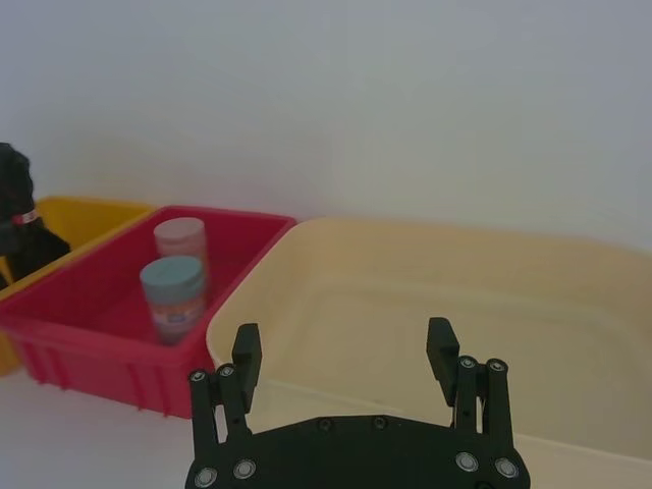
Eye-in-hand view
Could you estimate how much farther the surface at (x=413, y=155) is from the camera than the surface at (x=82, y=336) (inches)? The surface at (x=413, y=155) is 5in farther back.
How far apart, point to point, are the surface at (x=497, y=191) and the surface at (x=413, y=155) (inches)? approx 4in
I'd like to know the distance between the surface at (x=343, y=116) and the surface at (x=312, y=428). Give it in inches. Just about 14in.
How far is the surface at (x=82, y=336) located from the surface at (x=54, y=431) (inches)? I get 3in.
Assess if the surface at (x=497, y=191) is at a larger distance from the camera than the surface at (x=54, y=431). Yep.
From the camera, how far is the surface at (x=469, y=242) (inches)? It's about 16in away.
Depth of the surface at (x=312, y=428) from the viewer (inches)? Close to 4in.
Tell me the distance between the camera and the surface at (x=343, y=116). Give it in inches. It's about 16in away.
